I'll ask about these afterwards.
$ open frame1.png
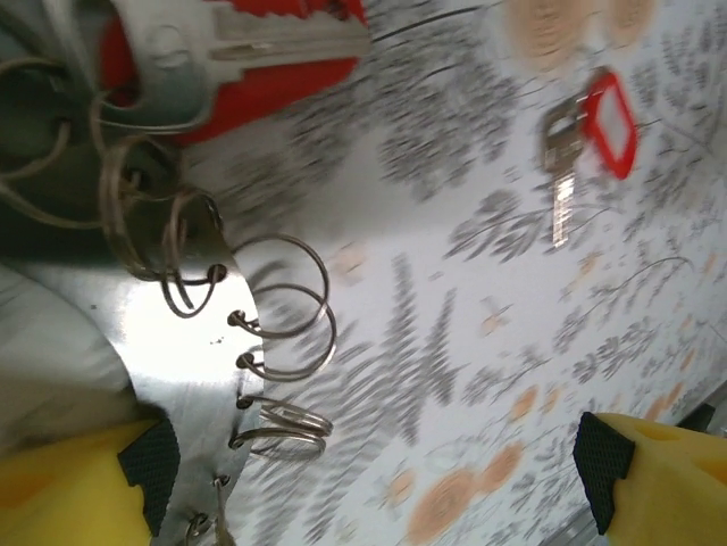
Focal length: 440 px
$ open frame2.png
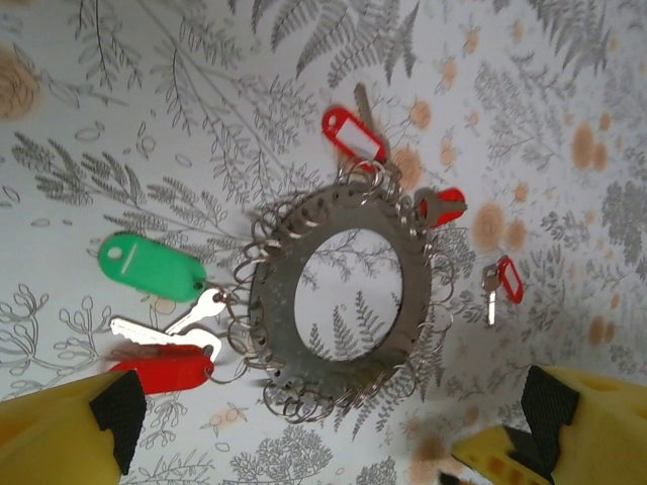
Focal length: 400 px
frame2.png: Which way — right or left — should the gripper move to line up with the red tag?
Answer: left
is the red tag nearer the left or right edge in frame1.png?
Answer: right
